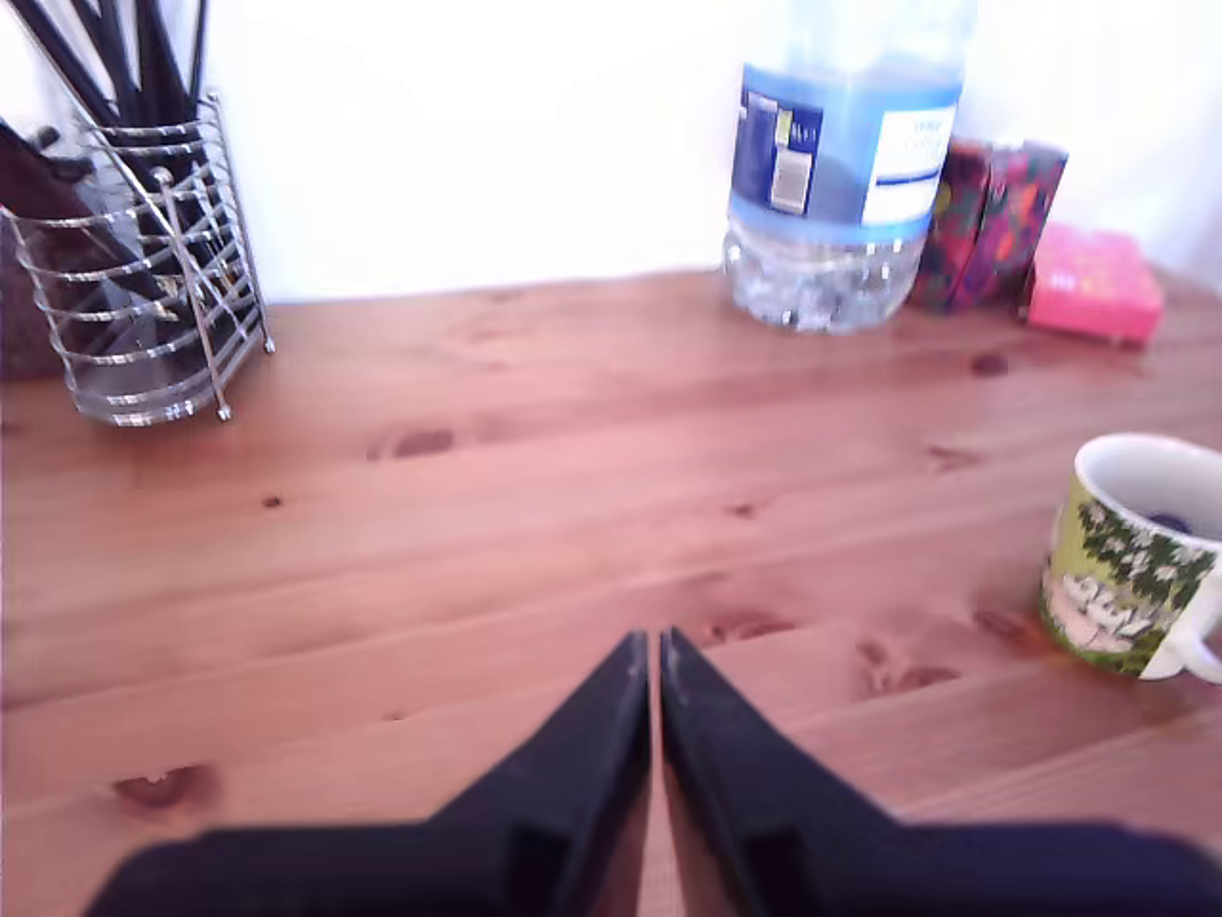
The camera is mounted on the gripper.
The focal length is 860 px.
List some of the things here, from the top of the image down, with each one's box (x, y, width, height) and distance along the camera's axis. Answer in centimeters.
large plastic water bottle: [724, 0, 252, 332], 55.4 cm
metal wire utensil holder: [6, 94, 269, 332], 50.6 cm
dark floral box: [907, 138, 160, 175], 64.0 cm
pink box: [1027, 224, 136, 120], 66.3 cm
floral mug: [1041, 434, 181, 250], 35.5 cm

